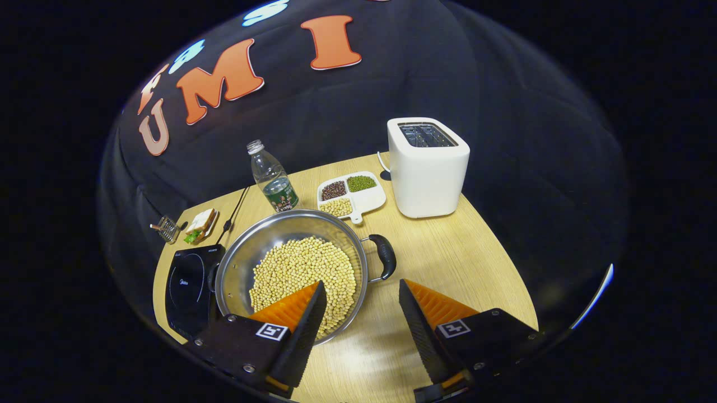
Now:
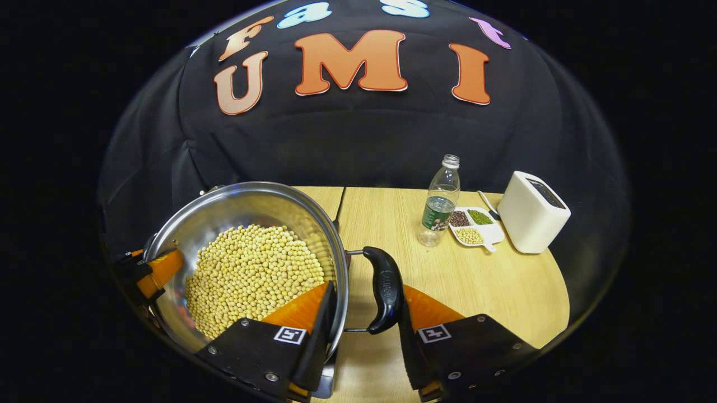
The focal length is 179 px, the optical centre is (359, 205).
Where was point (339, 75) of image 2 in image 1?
[210, 98]
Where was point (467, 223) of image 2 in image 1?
[342, 193]
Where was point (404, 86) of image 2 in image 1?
[261, 82]
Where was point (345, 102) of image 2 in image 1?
[224, 115]
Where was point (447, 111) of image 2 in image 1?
[314, 85]
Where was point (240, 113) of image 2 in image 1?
[162, 152]
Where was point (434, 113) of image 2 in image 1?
[300, 92]
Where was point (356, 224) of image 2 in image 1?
[244, 218]
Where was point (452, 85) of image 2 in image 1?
[310, 60]
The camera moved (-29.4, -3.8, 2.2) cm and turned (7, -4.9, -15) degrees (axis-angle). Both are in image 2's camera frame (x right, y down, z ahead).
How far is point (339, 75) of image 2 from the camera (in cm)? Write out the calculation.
Same point in image 1: (210, 98)
Lens distortion: too large to triangulate
Estimated depth: about 41.7 cm
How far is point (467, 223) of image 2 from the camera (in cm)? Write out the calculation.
Same point in image 1: (342, 193)
Lens distortion: too large to triangulate
Estimated depth: about 41.5 cm
